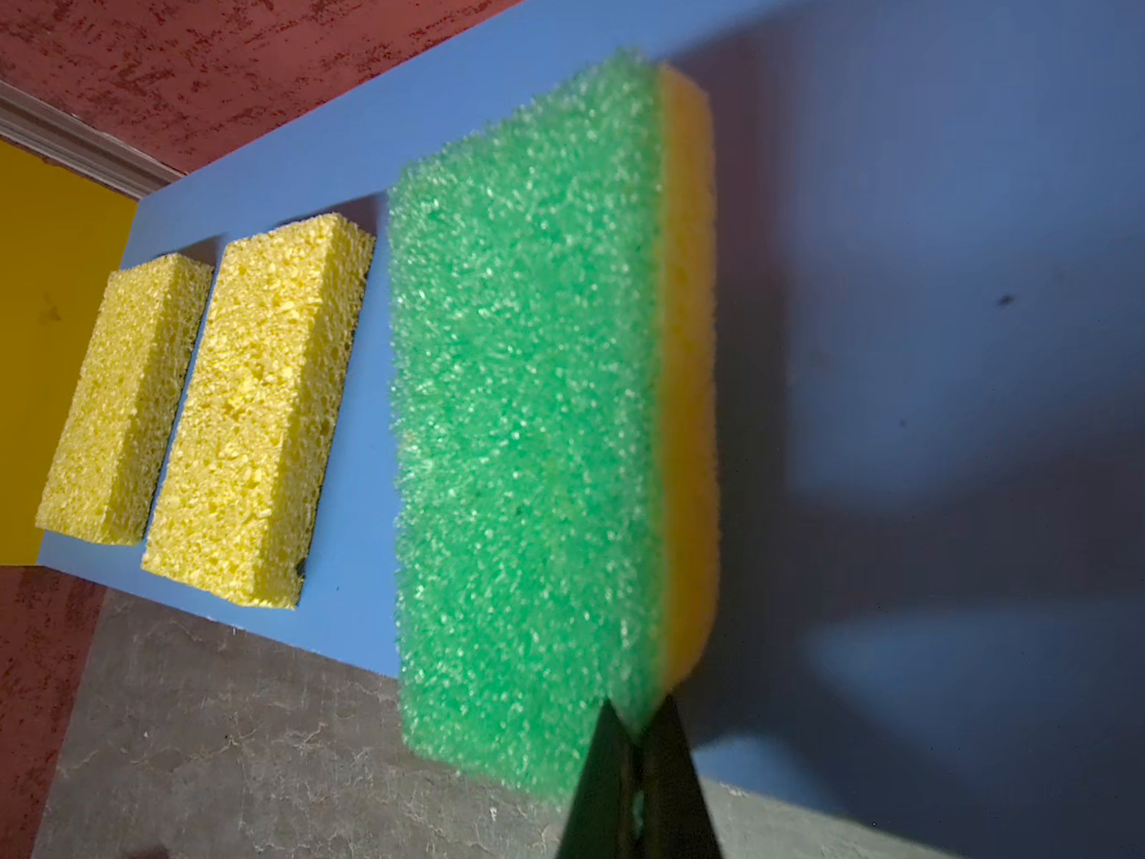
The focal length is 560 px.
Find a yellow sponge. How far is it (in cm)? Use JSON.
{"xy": [235, 510], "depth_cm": 17.9}
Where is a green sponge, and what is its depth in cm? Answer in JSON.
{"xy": [550, 226], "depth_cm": 10.6}
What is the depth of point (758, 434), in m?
0.115
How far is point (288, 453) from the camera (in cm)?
17.6
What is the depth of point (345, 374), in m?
0.192
